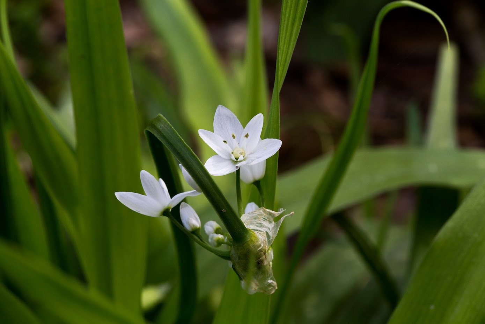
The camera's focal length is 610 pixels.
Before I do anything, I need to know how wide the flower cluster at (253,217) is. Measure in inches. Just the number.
1.5
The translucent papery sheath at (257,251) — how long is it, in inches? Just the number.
0.7
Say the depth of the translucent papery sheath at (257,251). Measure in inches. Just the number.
4.7
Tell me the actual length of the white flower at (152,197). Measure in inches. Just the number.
0.7
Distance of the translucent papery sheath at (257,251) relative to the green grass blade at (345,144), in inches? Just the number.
2.5
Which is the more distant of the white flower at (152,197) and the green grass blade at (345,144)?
green grass blade
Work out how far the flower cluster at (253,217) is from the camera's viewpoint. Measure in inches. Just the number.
4.9
